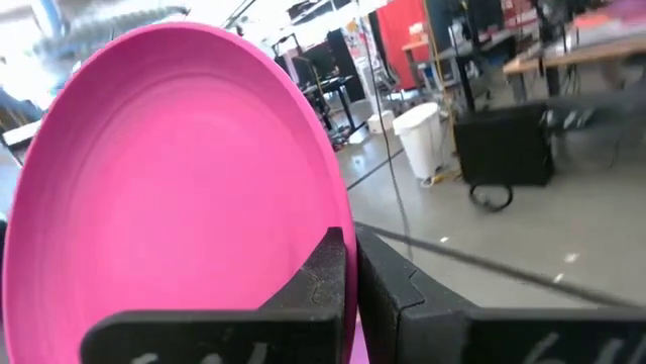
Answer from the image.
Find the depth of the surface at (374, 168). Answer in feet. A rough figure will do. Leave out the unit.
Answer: 13
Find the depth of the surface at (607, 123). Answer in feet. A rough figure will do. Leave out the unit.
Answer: 8
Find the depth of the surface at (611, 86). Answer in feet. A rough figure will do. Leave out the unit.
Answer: 9
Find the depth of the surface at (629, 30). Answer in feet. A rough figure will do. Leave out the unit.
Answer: 7
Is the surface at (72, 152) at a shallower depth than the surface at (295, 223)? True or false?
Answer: False.
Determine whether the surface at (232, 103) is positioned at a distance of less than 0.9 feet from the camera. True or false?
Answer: True.
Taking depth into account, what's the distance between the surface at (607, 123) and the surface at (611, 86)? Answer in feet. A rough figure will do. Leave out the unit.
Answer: 1
